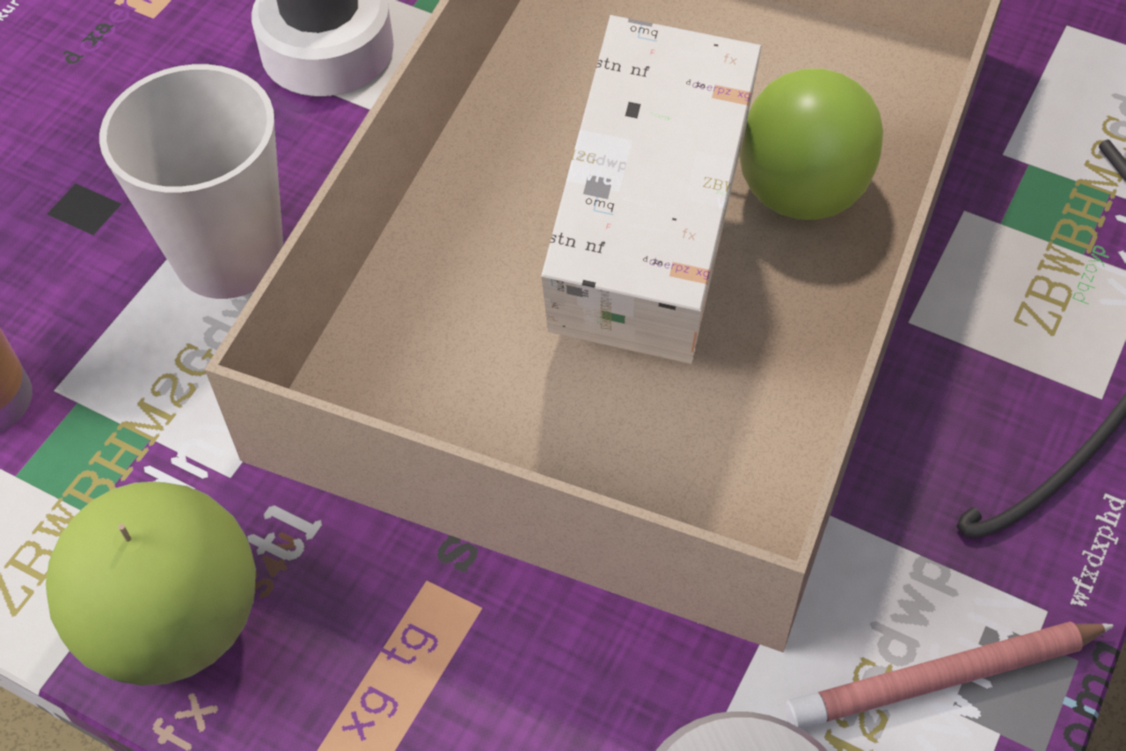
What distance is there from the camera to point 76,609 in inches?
22.59

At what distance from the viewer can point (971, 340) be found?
2.345 feet

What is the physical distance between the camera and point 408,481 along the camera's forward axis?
0.63 meters

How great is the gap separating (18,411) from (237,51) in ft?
0.82

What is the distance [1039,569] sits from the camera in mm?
647

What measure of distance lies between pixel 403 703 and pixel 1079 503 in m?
0.31

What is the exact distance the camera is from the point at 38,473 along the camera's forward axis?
0.68m

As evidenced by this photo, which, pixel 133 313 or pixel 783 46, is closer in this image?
pixel 133 313

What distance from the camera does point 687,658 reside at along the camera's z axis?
62.7 cm

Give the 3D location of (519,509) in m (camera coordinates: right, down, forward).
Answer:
(-0.018, 0.055, 0.615)

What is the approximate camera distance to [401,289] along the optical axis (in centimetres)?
73.4

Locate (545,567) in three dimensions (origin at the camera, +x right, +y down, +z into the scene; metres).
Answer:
(-0.007, 0.084, 0.650)

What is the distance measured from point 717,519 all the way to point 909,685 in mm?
110

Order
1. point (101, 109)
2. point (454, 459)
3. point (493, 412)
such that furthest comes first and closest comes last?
point (101, 109) → point (493, 412) → point (454, 459)

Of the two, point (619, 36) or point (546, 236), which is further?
point (546, 236)

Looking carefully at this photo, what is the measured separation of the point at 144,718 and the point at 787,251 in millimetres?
373

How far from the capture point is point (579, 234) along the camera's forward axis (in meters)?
0.63
